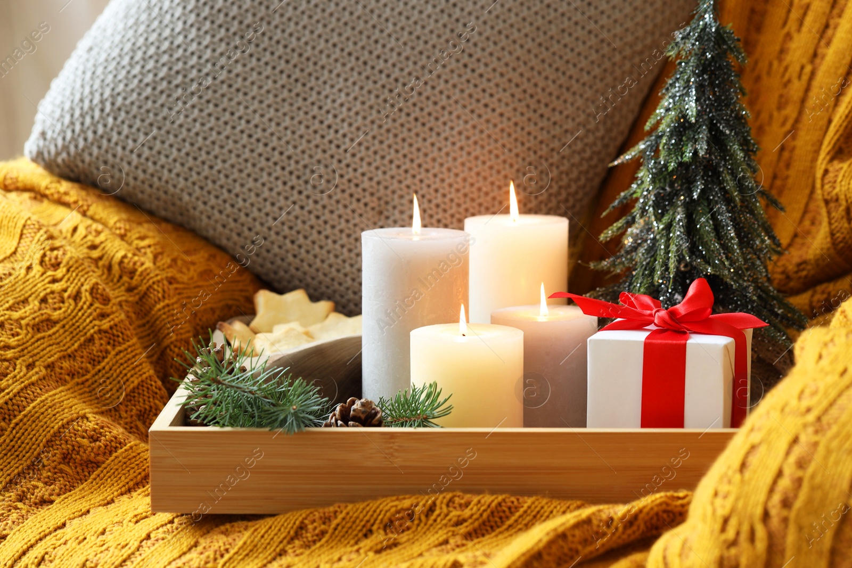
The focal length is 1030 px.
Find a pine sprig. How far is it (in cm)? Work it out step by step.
Location: (248, 392)
Edges: (173, 378), (325, 416)
Size in the image = √((325 − 173)² + (416 − 378)²) = 157 px
True size ≈ 9.7 cm
Depth = focal length × true size ÷ size in the image = 1030 × 9.7 ÷ 157 = 63.6 cm
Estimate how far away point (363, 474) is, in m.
0.64
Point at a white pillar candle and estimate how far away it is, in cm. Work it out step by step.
Location: (406, 296)
Edges: (370, 397), (416, 197)
Size in the image = √((416 − 370)² + (397 − 197)²) = 205 px
True size ≈ 14.5 cm
Depth = focal length × true size ÷ size in the image = 1030 × 14.5 ÷ 205 = 72.9 cm
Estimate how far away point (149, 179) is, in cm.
92.3
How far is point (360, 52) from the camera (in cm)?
95.2
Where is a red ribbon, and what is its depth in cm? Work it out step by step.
Location: (676, 346)
Edges: (556, 292), (747, 396)
Size in the image = √((747 − 556)² + (396 − 292)²) = 217 px
True size ≈ 14.1 cm
Depth = focal length × true size ÷ size in the image = 1030 × 14.1 ÷ 217 = 66.9 cm
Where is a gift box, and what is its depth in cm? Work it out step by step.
Location: (667, 362)
Edges: (589, 360), (751, 365)
Size in the image = √((751 − 589)² + (365 − 360)²) = 162 px
True size ≈ 10.4 cm
Depth = focal length × true size ÷ size in the image = 1030 × 10.4 ÷ 162 = 66.1 cm
